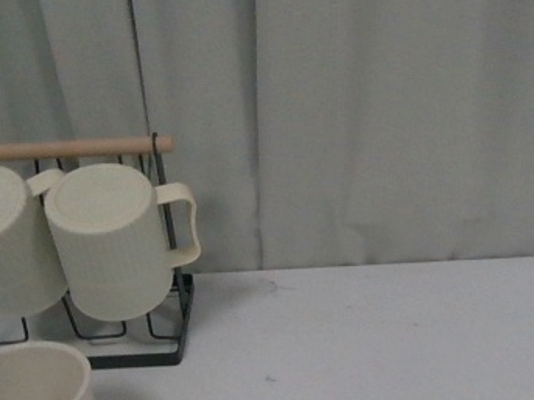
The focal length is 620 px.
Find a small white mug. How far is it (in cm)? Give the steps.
Location: (117, 260)
Edge pixels: (107, 164), (152, 308)
Span in the image = √((152 − 107)² + (308 − 164)²) = 151 px
Actual span ≈ 11.6 cm
Depth = focal length × actual span ÷ span in the image = 620 × 11.6 ÷ 151 = 47.6 cm
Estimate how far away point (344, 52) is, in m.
0.517
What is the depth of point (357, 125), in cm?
55.9
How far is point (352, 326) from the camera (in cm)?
57.8
